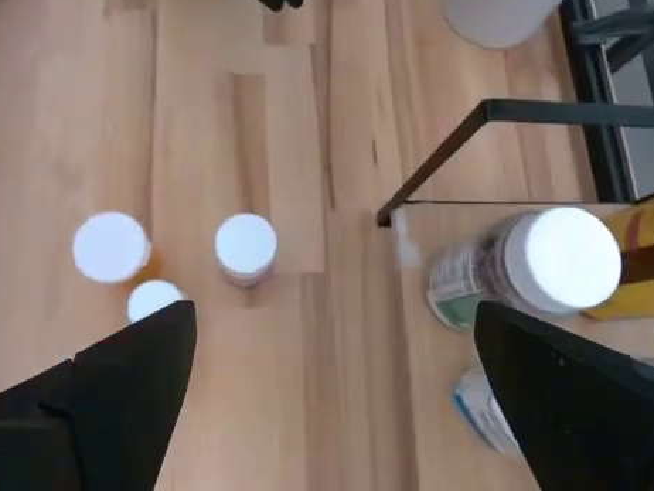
The white cap at (564, 259) measures 0.053 meters across.
The camera is separated from the white cap at (564, 259) by 0.215 meters.
